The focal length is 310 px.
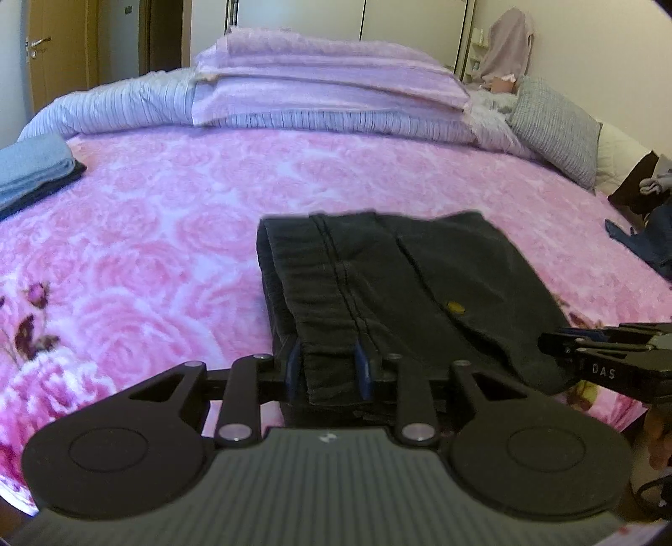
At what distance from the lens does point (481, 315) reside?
0.214 metres

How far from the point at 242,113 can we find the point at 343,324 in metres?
0.704

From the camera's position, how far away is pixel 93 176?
0.488 metres

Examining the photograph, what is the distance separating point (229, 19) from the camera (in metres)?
1.572

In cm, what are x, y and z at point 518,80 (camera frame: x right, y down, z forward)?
(114.4, -112.0, 138.9)

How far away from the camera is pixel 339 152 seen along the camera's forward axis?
66.1 cm

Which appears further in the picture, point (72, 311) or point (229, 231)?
point (229, 231)

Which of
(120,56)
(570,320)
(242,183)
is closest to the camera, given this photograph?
(570,320)

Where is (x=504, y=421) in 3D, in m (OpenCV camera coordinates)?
(0.041, 0.036, 0.058)

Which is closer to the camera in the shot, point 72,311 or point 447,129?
point 72,311

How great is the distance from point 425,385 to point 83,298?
32.5 cm

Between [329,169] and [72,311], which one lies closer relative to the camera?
[72,311]

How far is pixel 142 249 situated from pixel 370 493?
14.54 inches

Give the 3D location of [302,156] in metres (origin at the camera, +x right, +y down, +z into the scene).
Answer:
(-0.054, -0.224, 0.613)

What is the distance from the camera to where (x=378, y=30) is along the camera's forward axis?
178.8cm

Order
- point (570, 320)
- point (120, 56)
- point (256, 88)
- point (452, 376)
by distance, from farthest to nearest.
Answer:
point (120, 56)
point (256, 88)
point (570, 320)
point (452, 376)

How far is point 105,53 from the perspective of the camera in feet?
7.019

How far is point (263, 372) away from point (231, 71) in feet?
2.547

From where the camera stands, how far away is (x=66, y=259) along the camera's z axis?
0.950ft

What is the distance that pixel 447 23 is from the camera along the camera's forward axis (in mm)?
1751

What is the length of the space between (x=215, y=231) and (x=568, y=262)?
55.2cm

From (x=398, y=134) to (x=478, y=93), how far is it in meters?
0.822

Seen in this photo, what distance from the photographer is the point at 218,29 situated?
159.2 cm
